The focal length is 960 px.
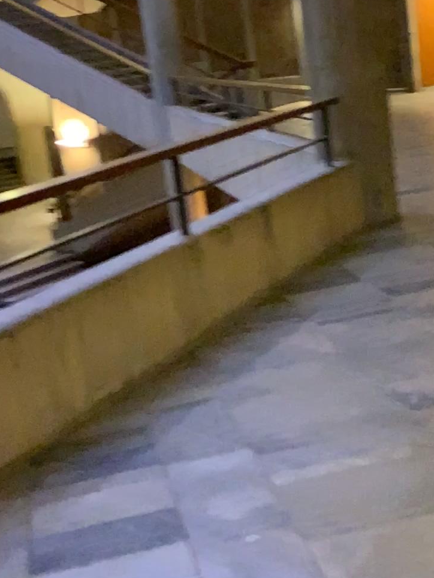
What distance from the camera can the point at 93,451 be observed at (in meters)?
3.41

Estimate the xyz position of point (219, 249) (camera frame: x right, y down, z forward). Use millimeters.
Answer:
(13, -199, 4808)

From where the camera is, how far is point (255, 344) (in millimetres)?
4293

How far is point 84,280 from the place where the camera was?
3.92 metres

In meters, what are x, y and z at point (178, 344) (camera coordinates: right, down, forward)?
(-0.17, 0.25, 4.43)

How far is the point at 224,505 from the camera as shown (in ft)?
9.61

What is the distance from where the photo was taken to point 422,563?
2.49 m

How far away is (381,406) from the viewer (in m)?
3.47

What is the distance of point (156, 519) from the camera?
290cm

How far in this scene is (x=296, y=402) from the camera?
142 inches

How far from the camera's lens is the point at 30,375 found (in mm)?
3606
